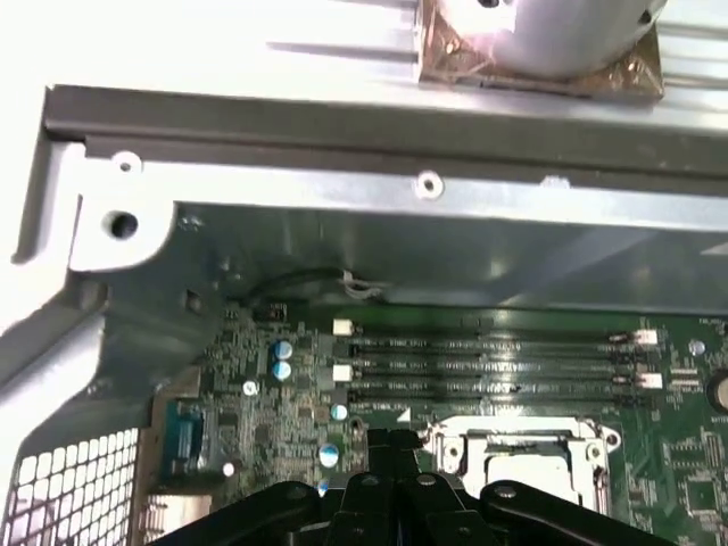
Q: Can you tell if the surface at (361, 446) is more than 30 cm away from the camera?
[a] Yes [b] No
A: b
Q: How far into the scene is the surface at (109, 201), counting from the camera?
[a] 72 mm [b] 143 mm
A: a
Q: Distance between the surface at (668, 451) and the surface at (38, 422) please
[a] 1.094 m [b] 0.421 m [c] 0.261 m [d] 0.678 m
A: c
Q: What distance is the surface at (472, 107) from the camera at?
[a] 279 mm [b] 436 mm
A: a
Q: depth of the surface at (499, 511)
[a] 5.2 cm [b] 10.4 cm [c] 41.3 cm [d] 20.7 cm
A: b
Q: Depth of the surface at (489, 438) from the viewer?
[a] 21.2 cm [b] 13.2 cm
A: a
